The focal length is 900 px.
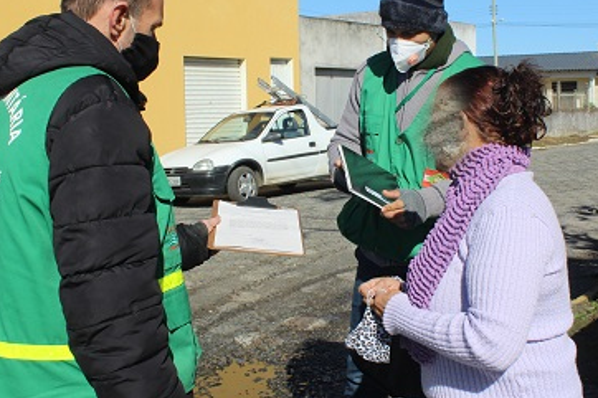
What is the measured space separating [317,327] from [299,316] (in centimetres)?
40

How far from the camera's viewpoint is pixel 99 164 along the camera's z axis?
1.92 meters

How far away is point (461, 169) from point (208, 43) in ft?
66.4

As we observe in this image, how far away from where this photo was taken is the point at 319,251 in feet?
33.5

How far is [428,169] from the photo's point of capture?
3.33 metres

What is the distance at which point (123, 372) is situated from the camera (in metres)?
1.93

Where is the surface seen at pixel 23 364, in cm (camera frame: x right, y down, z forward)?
(-62, 37, 207)

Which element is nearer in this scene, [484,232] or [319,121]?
[484,232]

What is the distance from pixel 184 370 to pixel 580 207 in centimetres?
1231

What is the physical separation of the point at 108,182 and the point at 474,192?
3.30 feet

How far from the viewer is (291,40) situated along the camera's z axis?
2462cm

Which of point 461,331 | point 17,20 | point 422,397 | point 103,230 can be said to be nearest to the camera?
point 103,230

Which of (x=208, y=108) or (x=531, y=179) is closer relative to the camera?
(x=531, y=179)

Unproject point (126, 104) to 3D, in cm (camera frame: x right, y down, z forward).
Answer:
(-39, -21, 204)

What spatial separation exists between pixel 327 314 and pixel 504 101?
5.12 meters

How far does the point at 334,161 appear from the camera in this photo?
3.47m

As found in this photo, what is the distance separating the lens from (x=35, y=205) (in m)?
2.00

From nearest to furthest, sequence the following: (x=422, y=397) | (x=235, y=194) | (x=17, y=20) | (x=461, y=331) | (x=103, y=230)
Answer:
(x=103, y=230) < (x=461, y=331) < (x=422, y=397) < (x=235, y=194) < (x=17, y=20)

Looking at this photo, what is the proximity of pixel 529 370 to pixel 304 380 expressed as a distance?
3672mm

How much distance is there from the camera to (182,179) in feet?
46.9

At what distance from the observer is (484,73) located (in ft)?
8.37

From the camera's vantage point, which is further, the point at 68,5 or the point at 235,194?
the point at 235,194

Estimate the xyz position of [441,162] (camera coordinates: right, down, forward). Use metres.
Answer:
(0.42, -0.11, 2.61)
